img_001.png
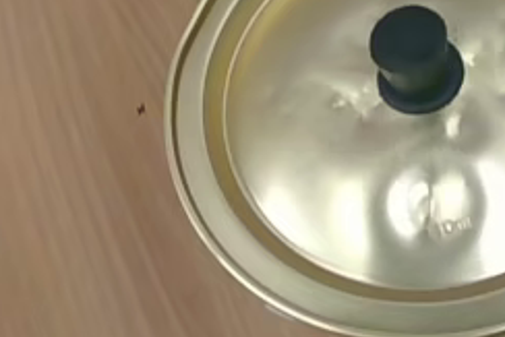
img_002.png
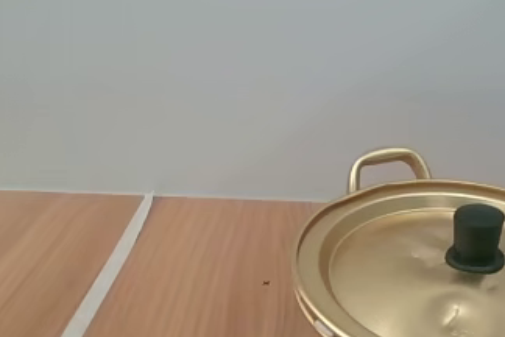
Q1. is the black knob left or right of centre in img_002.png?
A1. Right

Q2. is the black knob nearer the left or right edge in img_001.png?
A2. Right

